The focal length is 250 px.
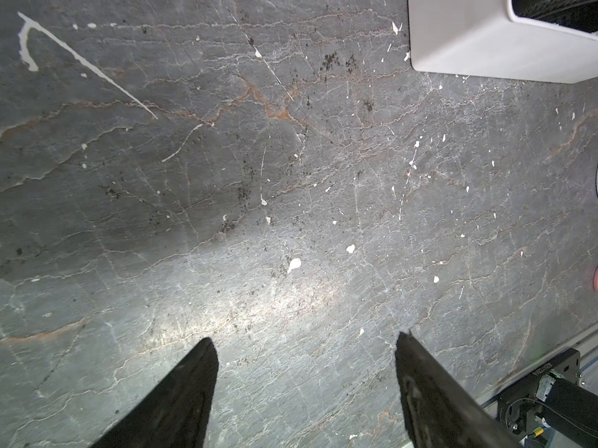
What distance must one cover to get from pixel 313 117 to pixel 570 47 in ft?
0.778

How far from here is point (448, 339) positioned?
26.7 centimetres

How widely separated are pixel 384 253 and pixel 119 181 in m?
0.202

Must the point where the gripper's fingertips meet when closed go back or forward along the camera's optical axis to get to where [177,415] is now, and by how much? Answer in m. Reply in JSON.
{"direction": "back", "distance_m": 0.028}

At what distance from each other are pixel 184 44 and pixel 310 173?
0.109m

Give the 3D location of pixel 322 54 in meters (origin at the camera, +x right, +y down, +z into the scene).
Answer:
(0.018, -0.120, 0.186)

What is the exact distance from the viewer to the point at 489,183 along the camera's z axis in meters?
0.274

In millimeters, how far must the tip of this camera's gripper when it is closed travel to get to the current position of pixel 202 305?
99

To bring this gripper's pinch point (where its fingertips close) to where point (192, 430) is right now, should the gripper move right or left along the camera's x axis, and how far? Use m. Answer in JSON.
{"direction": "left", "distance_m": 0.036}

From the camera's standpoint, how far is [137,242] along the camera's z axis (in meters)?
0.153

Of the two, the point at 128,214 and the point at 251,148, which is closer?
the point at 128,214

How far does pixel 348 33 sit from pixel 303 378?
0.258 meters

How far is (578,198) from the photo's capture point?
35.9 centimetres

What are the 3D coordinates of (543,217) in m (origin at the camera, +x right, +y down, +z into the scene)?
(0.329, -0.008, 0.325)

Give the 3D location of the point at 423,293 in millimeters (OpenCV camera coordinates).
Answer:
(124, 64, 248)

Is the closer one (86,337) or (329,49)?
(86,337)

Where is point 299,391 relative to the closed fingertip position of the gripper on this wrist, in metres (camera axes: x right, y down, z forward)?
(-0.003, 0.076, 0.106)

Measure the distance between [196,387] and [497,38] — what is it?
0.267 metres

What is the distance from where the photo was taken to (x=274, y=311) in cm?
18.9

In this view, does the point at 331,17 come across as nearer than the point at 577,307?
Yes

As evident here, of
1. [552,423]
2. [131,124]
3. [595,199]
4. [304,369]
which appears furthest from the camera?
[595,199]

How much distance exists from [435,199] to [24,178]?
0.973 feet

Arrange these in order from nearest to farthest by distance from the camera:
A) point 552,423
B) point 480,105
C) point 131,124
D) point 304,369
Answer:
1. point 131,124
2. point 304,369
3. point 480,105
4. point 552,423

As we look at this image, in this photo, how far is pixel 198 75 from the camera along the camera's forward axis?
0.156 meters

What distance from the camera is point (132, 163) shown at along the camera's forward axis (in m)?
0.148

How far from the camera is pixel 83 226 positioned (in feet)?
0.467

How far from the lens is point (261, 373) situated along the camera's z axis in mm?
189
